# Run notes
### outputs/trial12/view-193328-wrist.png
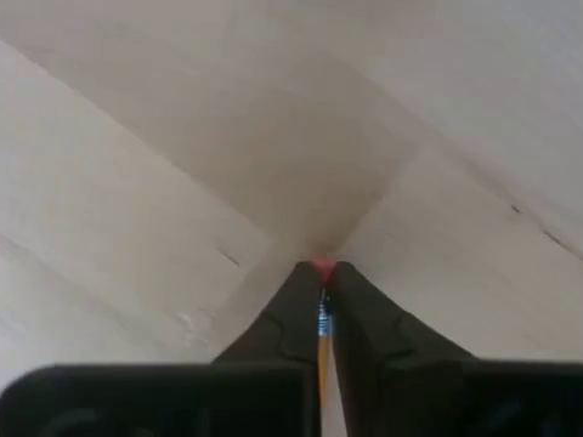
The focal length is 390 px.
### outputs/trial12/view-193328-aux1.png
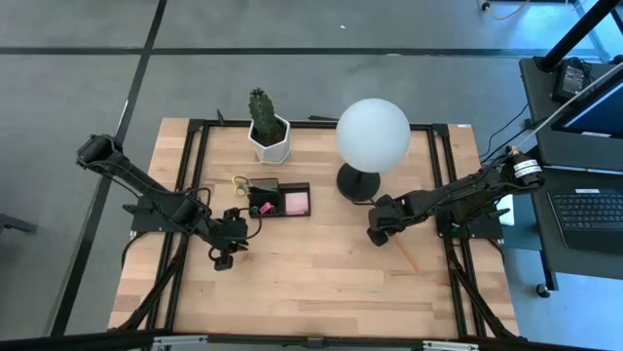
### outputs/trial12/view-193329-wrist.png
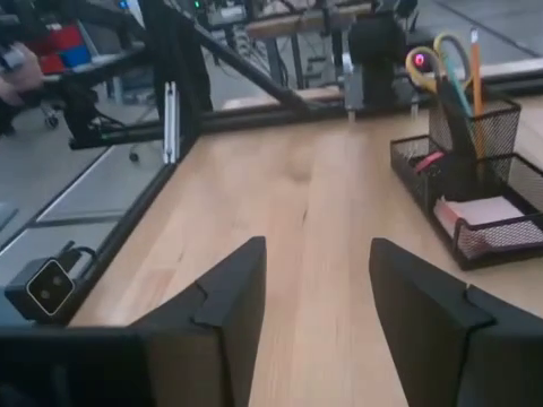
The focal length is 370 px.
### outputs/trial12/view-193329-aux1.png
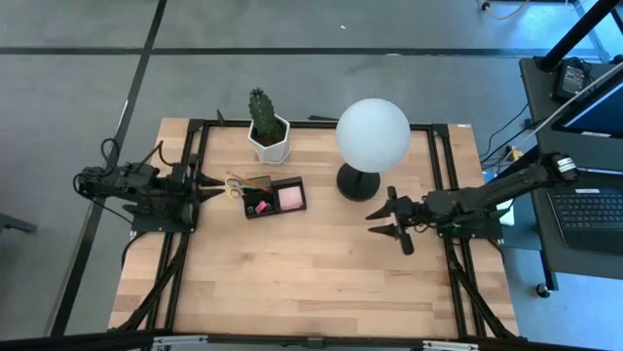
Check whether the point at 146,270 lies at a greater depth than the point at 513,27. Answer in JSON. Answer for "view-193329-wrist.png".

{"estimate": false}

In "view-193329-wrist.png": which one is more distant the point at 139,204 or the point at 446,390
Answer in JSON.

{"estimate": "point at 139,204"}

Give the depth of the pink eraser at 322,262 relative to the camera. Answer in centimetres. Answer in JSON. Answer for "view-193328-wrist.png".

{"estimate_cm": 10.3}

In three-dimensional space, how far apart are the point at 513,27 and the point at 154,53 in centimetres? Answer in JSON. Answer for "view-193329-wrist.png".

{"estimate_cm": 389.0}

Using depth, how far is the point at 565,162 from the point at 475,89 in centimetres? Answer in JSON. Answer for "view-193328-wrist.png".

{"estimate_cm": 2.9}

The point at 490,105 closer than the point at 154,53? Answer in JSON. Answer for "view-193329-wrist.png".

{"estimate": true}

